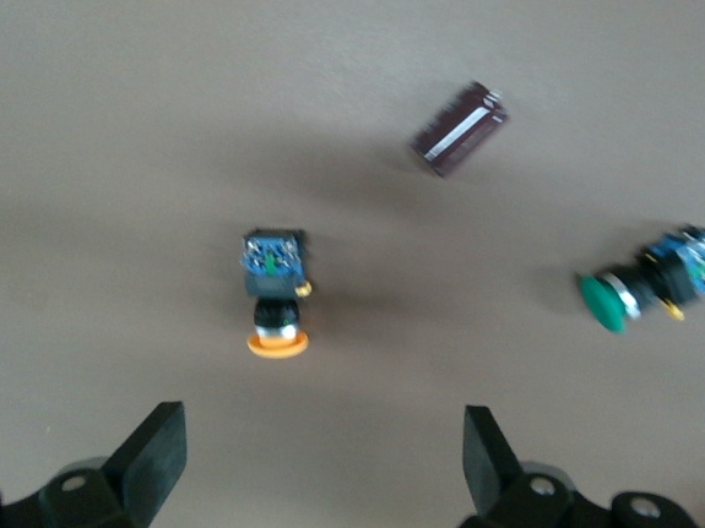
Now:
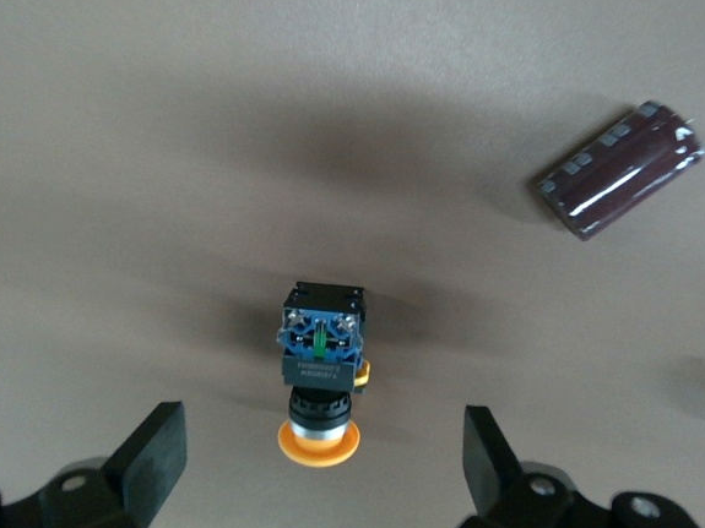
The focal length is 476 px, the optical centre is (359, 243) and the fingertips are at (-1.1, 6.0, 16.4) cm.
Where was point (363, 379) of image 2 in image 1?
[304, 291]
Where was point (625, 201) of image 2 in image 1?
[464, 149]
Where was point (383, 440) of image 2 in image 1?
[331, 348]
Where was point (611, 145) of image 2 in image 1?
[450, 112]
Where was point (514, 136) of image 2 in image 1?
[394, 112]
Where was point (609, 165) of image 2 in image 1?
[449, 125]
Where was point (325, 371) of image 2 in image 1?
[275, 284]
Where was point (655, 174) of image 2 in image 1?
[479, 129]
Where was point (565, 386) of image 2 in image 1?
[457, 294]
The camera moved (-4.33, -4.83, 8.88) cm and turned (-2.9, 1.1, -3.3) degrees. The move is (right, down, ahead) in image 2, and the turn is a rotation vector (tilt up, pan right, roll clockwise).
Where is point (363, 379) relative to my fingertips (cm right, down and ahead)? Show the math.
Same point in image 1: (304, 291)
Lens distortion: small
With the camera's turn undone = (304, 291) rotated by (2.9, -1.1, 3.3) degrees = (293, 263)
Shift in y = 263 - 379 = -116 px
Pixels from centre = 263 - 243 = 20 px
Depth = (focal length · move down - pixels from centre · move ahead) / shift = (476 · (-4.83) - 20 · 8.88) / (-116) = (-2299.08 - 177.6) / (-116) = -2476.68 / (-116) = 21.4 cm
Right of the camera = (x - centre x) · depth / focal length = (363 - 359) · 21.4 / 476 = 0.2 cm
Down from the camera = (y - centre y) · depth / focal length = (379 - 243) · 21.4 / 476 = 6.1 cm
From the fingertips = (right, down, depth) - fingertips = (0.2, 6.1, 21.4) - (-1.1, 6.0, 16.4) = (1.3, 0.1, 5.0) cm
If I closed now, would that point be between the fingertips? no
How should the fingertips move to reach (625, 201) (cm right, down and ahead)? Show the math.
Same point in image 1: (464, 149)
Lens distortion: small
With the camera's turn undone = (464, 149) rotated by (2.9, -1.1, 3.3) degrees = (462, 130)
Shift in x = 462 - 625 = -163 px
Pixels from centre = 462 - 359 = 103 px
Depth = (focal length · move right - pixels from centre · move ahead) / shift = (476 · (-4.33) - 103 · 8.88) / (-163) = (-2061.08 - 914.64) / (-163) = -2975.72 / (-163) = 18.3 cm
Right of the camera = (x - centre x) · depth / focal length = (625 - 359) · 18.3 / 476 = 10.2 cm
Down from the camera = (y - centre y) · depth / focal length = (201 - 243) · 18.3 / 476 = -1.6 cm
From the fingertips = (right, down, depth) - fingertips = (10.2, -1.6, 18.3) - (-1.1, 6.0, 16.4) = (11.3, -7.6, 1.9) cm
If I closed now, would that point be between the fingertips? no
